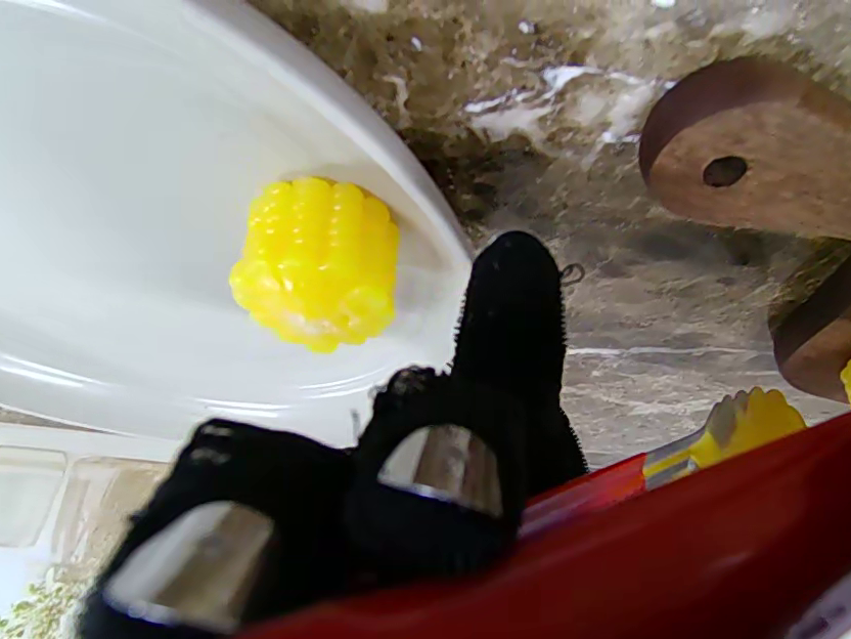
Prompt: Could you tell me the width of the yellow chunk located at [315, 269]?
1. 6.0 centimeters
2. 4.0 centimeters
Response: 2

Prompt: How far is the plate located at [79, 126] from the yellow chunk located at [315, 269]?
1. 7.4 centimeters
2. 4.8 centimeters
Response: 1

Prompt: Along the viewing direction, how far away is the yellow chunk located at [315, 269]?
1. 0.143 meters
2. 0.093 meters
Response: 1

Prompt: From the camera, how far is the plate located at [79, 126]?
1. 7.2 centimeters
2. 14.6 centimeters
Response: 2

